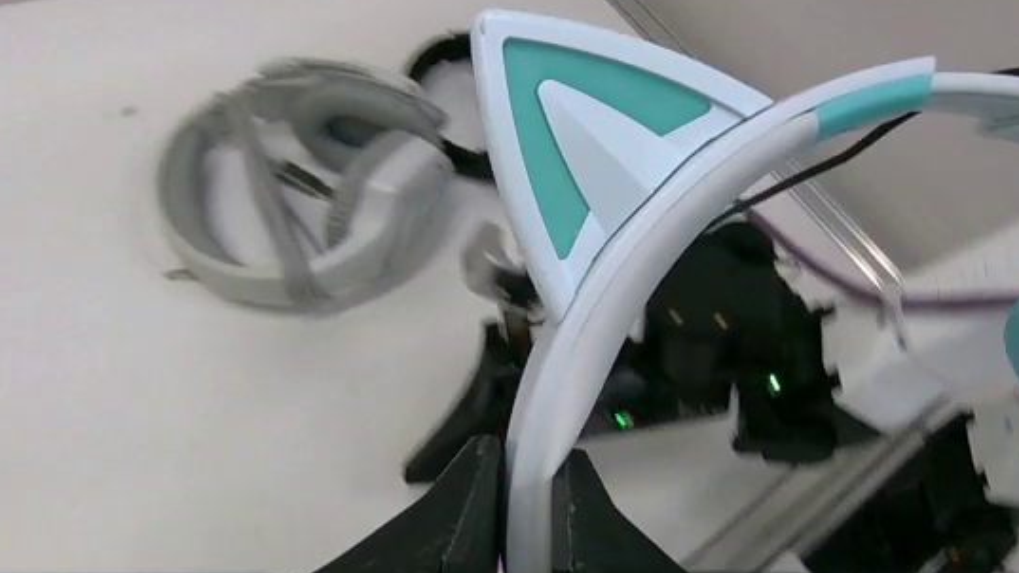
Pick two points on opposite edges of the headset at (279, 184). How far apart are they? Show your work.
Physical span ≈ 20.7 cm
Endpoints: (158, 184), (446, 184)
Apparent span = 446 - 158 = 288 px
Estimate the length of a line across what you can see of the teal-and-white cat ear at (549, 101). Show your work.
Physical span ≈ 3.7 cm
Endpoints: (475, 29), (646, 196)
Apparent span = √((646 - 475)² + (196 - 29)²) = 239 px
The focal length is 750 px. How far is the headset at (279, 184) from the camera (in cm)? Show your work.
Distance from the camera = focal length · physical span / apparent span = 750 · 20.7 / 288 = 53.9 cm
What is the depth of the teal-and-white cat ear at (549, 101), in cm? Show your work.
Distance from the camera = focal length · physical span / apparent span = 750 · 3.7 / 239 = 11.6 cm
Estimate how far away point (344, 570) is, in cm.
8.4
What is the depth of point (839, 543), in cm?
58.8
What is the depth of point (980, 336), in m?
0.366
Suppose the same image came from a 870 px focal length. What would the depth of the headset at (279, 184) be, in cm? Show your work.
Distance from the camera = focal length · physical span / apparent span = 870 · 20.7 / 288 = 62.5 cm
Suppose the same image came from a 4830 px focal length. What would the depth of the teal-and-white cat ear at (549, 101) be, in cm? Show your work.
Distance from the camera = focal length · physical span / apparent span = 4830 · 3.7 / 239 = 74.8 cm
